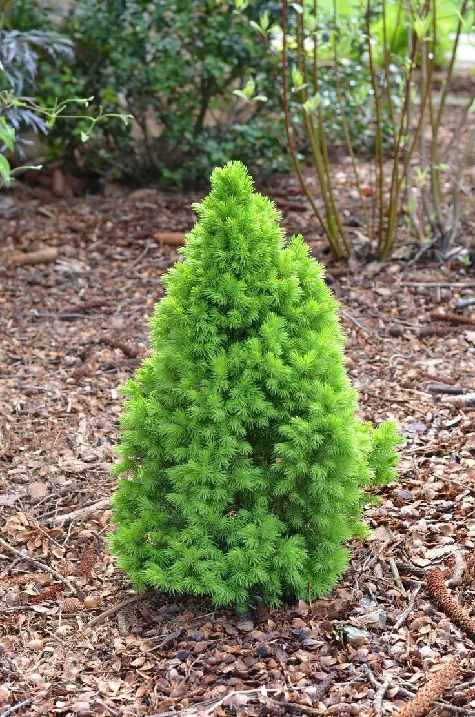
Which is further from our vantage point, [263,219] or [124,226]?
[124,226]

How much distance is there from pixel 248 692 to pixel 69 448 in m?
1.57

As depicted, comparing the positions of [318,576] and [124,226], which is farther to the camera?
[124,226]

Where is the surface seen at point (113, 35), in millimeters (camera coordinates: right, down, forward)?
(-918, -2385, 5887)

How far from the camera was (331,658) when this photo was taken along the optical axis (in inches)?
85.2

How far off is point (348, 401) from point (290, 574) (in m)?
0.51

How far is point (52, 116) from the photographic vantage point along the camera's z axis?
10.6 ft

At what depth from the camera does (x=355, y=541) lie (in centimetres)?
267

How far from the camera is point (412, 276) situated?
489 centimetres

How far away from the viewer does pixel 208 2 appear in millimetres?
5879

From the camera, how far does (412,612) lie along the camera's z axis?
2357mm

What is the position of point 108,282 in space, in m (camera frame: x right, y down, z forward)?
(-0.82, -0.48, 5.09)

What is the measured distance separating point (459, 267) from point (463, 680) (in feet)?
10.9

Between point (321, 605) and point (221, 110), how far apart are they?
4.87 m

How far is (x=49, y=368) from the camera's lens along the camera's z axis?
4.08 m

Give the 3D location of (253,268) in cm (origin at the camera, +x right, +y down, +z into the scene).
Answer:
(4, -25, 220)

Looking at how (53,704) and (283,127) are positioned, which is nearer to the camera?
(53,704)

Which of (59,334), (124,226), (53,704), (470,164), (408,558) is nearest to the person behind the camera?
(53,704)

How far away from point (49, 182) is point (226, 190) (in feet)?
15.6

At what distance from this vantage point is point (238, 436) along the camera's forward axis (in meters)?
2.18

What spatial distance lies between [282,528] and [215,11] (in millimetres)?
4849

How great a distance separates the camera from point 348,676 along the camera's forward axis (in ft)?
6.93

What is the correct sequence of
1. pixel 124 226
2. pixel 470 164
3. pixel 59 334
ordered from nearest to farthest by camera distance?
pixel 59 334
pixel 124 226
pixel 470 164
